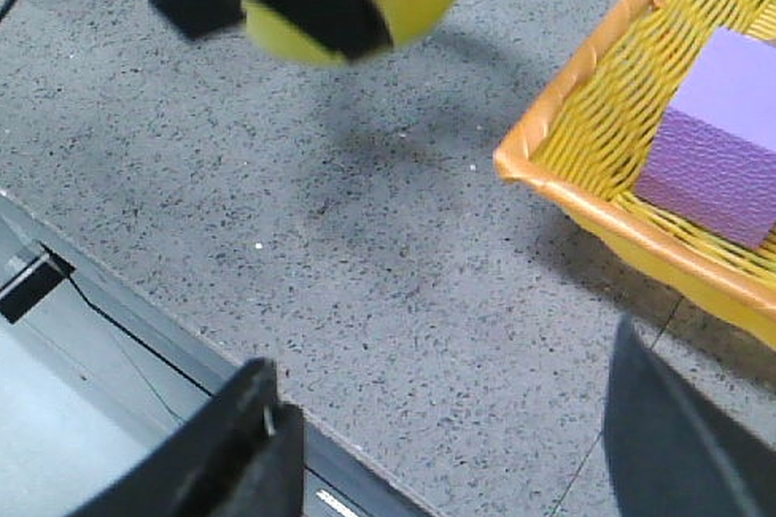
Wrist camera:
Q: Would the purple block at pixel column 749, row 116 have to move rightward in the picture to reach its centre?
A: no
Q: Would a gripper starting at the right edge of the image have less or more risk of hitting the purple block at pixel column 749, row 116 than one at the left edge?
A: more
